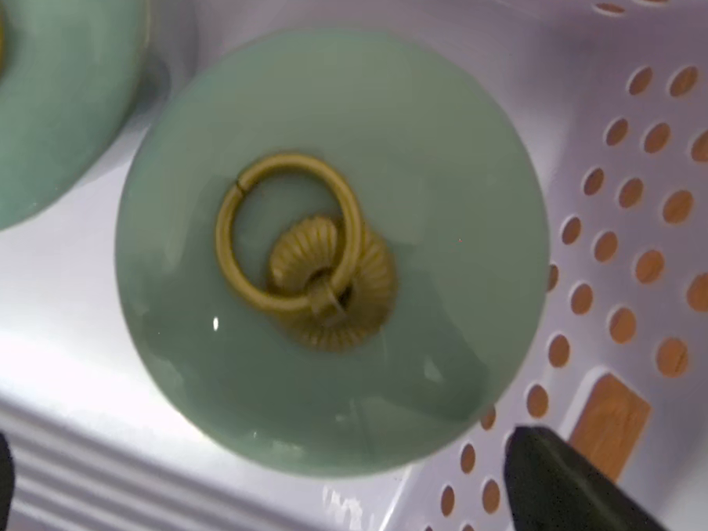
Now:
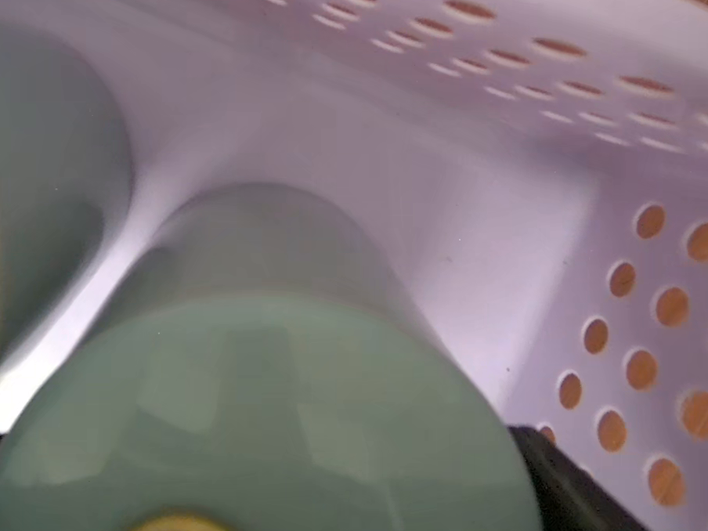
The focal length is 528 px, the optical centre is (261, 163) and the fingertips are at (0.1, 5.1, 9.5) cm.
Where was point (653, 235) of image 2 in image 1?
[642, 90]
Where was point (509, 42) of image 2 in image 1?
out of view
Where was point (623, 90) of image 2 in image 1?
out of view
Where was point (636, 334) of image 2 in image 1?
[626, 169]
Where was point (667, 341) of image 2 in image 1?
[652, 166]
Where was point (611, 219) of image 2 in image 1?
[607, 91]
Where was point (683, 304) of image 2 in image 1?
[666, 133]
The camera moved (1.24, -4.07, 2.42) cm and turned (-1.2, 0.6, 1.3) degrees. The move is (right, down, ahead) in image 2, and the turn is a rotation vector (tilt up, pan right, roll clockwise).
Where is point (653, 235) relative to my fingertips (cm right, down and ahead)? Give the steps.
Same point in image 1: (642, 90)
Lens distortion: small
Without the rotation = (642, 90) rotated by (1.2, -0.6, -1.3) degrees = (633, 71)
Shift in y = 71 − 235 = -164 px
Pixels from centre = 71 − 163 = -92 px
Depth = (focal length × move down − pixels from centre × move ahead) / shift = (528 × (-4.07) − (-92) × 2.42) / (-164) = (-2148.96 − (-222.64)) / (-164) = -1926.32 / (-164) = 11.7 cm
Right of the camera = (x − centre x) × depth / focal length = (653 − 261) × 11.7 / 528 = 8.7 cm
Down from the camera = (y − centre y) × depth / focal length = (235 − 163) × 11.7 / 528 = 1.6 cm
From the fingertips = (right, down, depth) − fingertips = (8.7, 1.6, 11.7) − (0.1, 5.1, 9.5) = (8.6, -3.5, 2.2) cm
Between the fingers? no
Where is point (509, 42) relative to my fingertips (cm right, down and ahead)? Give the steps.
Same point in image 1: out of view, so can't triangulate
Estimated depth ≈ 8.6 cm
Right of the camera ≈ 4.0 cm
Down from the camera ≈ -1.8 cm
From the fingertips = (right, down, depth) − fingertips = (4.0, -1.8, 8.6) − (0.1, 5.1, 9.5) = (3.9, -6.9, -0.9) cm
Between the fingers? no
